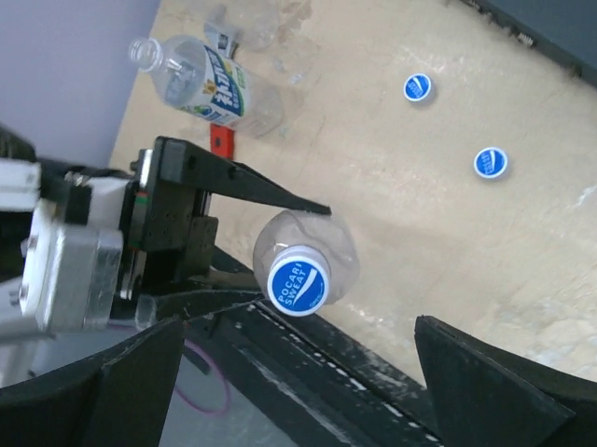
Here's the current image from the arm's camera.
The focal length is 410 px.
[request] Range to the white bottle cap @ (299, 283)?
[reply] 19.2cm
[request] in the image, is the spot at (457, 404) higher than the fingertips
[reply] no
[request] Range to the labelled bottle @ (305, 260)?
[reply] 19.3cm
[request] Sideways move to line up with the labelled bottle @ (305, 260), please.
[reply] right 0.3cm
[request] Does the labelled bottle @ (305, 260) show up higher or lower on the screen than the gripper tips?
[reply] higher
